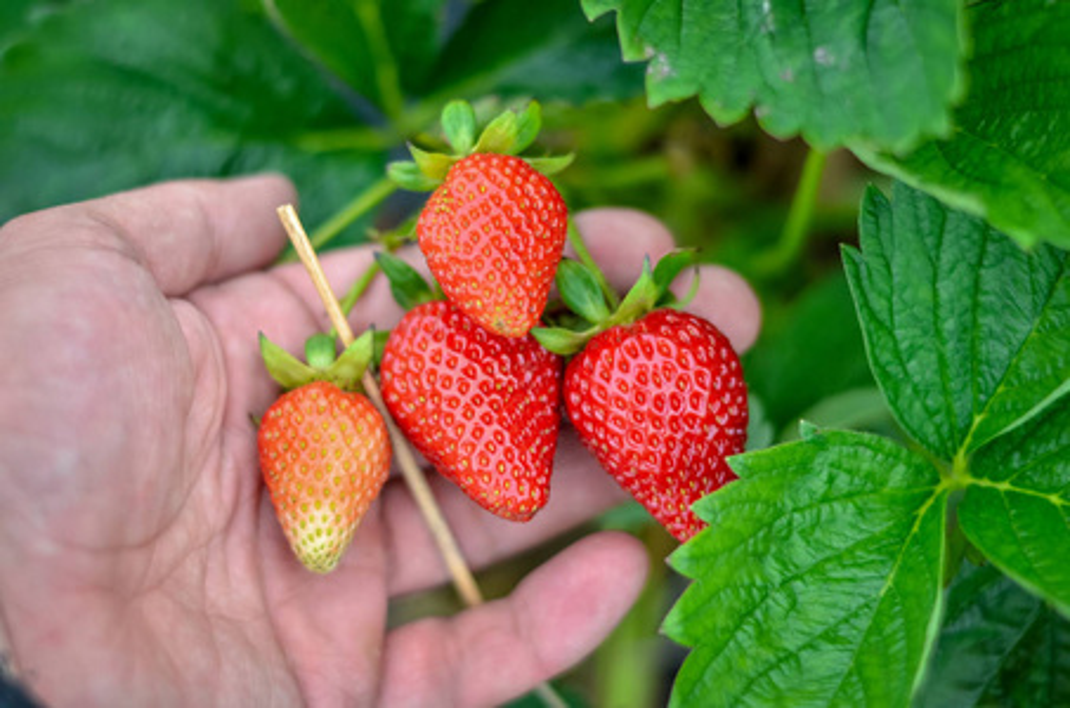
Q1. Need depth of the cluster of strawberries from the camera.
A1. 27.3 cm

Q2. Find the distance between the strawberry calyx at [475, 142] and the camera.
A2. 27.0 cm

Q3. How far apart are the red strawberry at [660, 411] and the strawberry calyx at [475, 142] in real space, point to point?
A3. 6.0 cm

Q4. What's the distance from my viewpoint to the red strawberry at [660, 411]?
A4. 26.4 cm

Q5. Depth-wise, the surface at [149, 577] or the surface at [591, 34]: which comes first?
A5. the surface at [149, 577]

